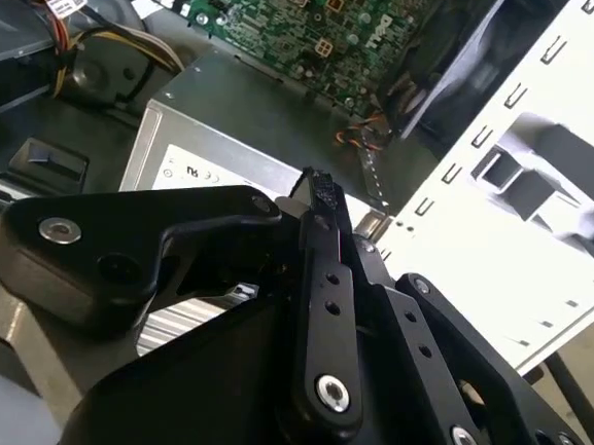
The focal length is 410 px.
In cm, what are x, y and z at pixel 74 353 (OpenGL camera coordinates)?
(-3.5, -2.1, -6.5)

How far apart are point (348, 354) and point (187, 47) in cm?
32.1

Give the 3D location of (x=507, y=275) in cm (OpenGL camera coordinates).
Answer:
(23.8, -6.1, -45.6)

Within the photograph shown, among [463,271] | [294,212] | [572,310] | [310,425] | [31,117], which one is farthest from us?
[572,310]

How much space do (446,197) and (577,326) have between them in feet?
1.396

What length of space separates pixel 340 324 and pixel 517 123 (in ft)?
1.142

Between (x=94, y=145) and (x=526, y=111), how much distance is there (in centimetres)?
36.2

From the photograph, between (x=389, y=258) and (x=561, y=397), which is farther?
(x=561, y=397)

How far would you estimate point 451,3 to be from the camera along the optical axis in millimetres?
228

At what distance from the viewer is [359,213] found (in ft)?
0.755

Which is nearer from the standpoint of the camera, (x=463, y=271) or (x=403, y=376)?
(x=403, y=376)

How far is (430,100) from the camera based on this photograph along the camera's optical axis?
195mm

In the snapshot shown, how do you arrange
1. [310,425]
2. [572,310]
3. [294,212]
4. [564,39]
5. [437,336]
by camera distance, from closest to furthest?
[310,425]
[437,336]
[294,212]
[564,39]
[572,310]

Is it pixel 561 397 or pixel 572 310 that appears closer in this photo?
pixel 572 310

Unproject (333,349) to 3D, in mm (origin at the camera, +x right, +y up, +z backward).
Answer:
(6, -23, -72)

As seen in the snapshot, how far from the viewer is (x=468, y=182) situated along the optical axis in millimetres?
388

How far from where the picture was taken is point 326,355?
7.0cm

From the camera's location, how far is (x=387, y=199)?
23.6 cm

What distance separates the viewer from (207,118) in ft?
0.698

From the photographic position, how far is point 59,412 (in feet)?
0.208

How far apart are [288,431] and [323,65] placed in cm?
30.8

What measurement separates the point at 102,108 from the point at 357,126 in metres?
0.225

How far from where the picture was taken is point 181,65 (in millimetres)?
318
